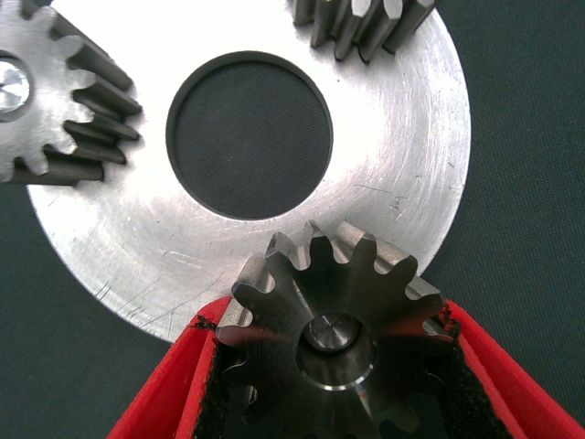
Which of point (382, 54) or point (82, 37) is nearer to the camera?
point (82, 37)

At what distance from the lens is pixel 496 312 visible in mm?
123

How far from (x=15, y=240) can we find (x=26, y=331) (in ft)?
0.100

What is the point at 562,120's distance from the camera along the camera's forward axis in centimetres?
11.9

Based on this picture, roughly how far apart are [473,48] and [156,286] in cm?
12.9

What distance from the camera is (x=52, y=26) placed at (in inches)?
3.08

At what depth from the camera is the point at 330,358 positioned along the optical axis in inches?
2.99

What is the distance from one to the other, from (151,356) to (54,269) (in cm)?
4.2

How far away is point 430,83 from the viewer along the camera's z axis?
0.108 meters

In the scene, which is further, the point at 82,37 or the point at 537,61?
the point at 537,61

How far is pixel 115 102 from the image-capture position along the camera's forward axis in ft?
0.306

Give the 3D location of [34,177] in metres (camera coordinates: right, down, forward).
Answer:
(-0.063, -0.009, 0.083)

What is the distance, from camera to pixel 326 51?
0.106m

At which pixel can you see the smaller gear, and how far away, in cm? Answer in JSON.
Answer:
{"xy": [331, 351], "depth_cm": 7.7}

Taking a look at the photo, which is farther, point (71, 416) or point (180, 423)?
point (71, 416)

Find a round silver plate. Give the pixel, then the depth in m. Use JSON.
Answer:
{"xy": [402, 183], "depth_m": 0.110}

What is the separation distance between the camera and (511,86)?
118 millimetres

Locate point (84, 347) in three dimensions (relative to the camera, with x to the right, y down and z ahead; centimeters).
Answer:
(-7.1, 4.4, 11.6)

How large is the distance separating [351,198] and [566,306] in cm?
8.9
